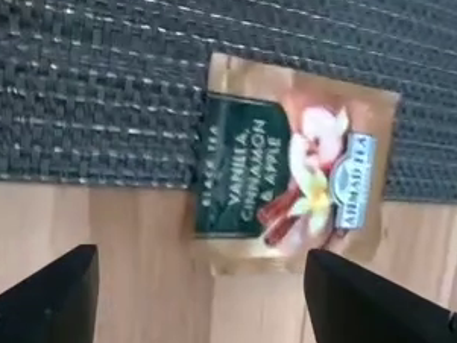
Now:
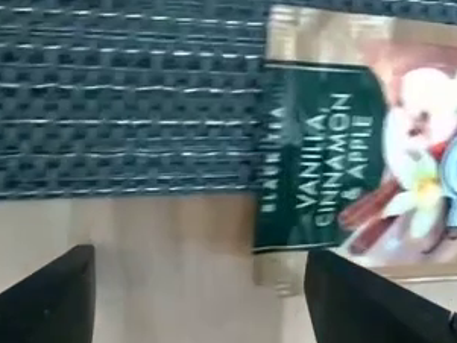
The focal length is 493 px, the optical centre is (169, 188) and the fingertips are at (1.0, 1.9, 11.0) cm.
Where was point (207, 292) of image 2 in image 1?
[156, 268]
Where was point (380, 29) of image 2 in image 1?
[286, 77]
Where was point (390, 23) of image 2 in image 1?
[293, 74]
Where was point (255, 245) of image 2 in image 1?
[195, 232]
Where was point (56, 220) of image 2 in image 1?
[44, 202]
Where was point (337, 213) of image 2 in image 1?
[256, 210]
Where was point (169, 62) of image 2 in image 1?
[138, 87]
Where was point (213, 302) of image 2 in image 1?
[160, 277]
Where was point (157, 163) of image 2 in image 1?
[124, 162]
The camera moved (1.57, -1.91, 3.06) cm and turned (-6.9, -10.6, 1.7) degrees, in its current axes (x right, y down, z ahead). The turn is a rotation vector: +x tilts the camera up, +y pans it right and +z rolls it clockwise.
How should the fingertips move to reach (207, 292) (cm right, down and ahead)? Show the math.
Match in image 1: (156, 268)
Lens distortion: small
Without the rotation = (156, 268) rotated by (6.9, 10.6, -1.7) degrees = (249, 207)
Shift in y = 207 - 292 = -85 px
Pixels from centre = 207 - 188 = 19 px
Depth = (focal length × move down - pixels from centre × move ahead) / shift = (493 × (-1.91) - 19 × 3.06) / (-85) = (-941.63 - 58.14) / (-85) = -999.77 / (-85) = 11.8 cm
Right of the camera = (x - centre x) × depth / focal length = (207 - 169) × 11.8 / 493 = 0.9 cm
Down from the camera = (y - centre y) × depth / focal length = (292 - 188) × 11.8 / 493 = 2.5 cm
From the fingertips = (right, down, depth) - fingertips = (0.9, 2.5, 11.8) - (1.0, 1.9, 11.0) = (-0.1, 0.6, 0.8) cm
Would closing now pinch that exact spot? maybe
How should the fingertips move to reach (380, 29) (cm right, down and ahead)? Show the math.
Match in image 1: (286, 77)
Lens distortion: small
Without the rotation = (286, 77) rotated by (6.9, 10.6, -1.7) degrees = (390, -3)
Shift in y = -3 - 29 = -32 px
Pixels from centre = -3 - 188 = -191 px
Depth = (focal length × move down - pixels from centre × move ahead) / shift = (493 × (-1.91) - (-191) × 3.06) / (-32) = (-941.63 - (-584.46)) / (-32) = -357.17 / (-32) = 11.2 cm
Right of the camera = (x - centre x) × depth / focal length = (380 - 169) × 11.2 / 493 = 4.8 cm
Down from the camera = (y - centre y) × depth / focal length = (29 - 188) × 11.2 / 493 = -3.6 cm
From the fingertips = (right, down, depth) - fingertips = (4.8, -3.6, 11.2) - (1.0, 1.9, 11.0) = (3.8, -5.5, 0.2) cm
Would closing now pinch that exact spot? no
